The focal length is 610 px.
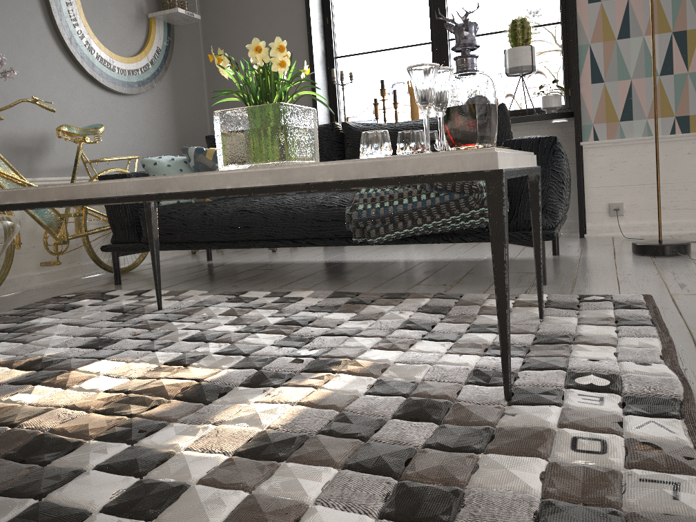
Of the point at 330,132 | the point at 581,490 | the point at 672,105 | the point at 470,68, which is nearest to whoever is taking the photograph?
the point at 581,490

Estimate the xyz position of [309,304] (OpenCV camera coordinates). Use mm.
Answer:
(-142, 161, 2275)

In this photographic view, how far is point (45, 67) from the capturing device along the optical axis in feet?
11.2

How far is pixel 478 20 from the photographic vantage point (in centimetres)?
3320

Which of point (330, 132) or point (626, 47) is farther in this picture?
point (626, 47)

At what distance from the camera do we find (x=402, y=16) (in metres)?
34.8

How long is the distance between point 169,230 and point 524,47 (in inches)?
96.2

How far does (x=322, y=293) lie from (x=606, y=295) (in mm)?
1047

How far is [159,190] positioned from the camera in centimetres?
144

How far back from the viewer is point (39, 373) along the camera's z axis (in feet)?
5.27

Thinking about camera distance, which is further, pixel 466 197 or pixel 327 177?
pixel 466 197

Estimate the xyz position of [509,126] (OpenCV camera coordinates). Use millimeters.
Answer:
(806, -674, 3015)

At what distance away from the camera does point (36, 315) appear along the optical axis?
242 centimetres

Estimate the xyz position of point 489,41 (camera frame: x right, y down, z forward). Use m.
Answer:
(7.84, -12.15, 33.17)

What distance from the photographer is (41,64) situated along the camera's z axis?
11.1ft

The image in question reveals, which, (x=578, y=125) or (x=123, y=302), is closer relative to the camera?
(x=123, y=302)

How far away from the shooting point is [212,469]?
100 cm

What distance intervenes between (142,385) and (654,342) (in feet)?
4.04

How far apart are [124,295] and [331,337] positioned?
1.37 meters

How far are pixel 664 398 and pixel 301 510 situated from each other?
0.72 m

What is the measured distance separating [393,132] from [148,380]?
1.99 metres

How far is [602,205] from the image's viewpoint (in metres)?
3.79

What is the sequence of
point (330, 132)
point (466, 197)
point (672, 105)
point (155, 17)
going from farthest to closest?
point (155, 17)
point (672, 105)
point (330, 132)
point (466, 197)
